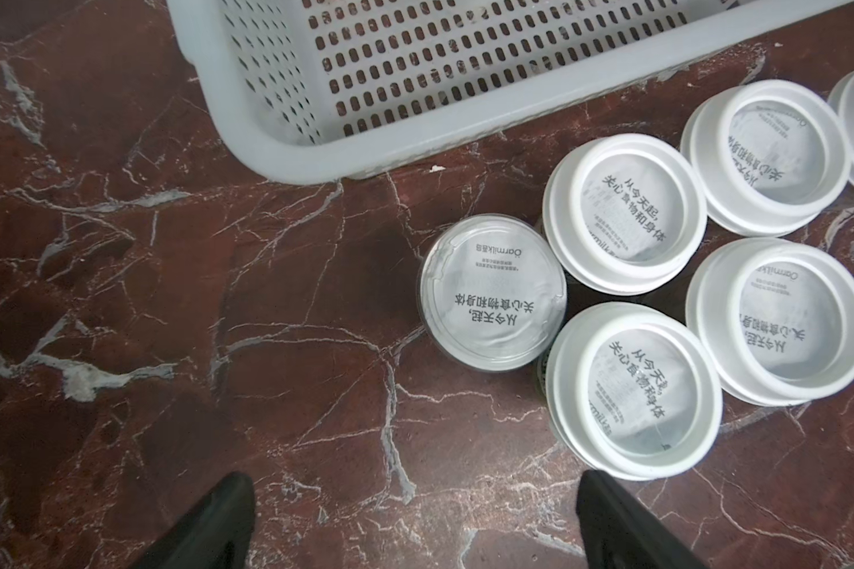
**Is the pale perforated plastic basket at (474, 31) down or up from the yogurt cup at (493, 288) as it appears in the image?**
Up

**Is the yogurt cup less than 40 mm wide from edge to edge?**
No

